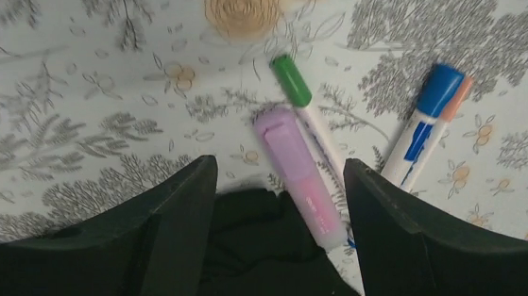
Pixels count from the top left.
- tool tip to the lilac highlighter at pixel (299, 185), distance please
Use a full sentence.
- From the fingertips, the distance to the lilac highlighter at pixel (299, 185) comes to 88 mm.
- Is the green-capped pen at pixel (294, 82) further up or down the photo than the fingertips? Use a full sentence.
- In the photo, the green-capped pen at pixel (294, 82) appears further up.
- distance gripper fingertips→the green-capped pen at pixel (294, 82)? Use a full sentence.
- The straight-line distance between the gripper tips and the green-capped pen at pixel (294, 82) is 72 mm.
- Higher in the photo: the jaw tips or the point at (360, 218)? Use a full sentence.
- The jaw tips are higher in the photo.
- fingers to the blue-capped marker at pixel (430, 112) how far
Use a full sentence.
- The separation between the fingertips and the blue-capped marker at pixel (430, 112) measures 122 mm.
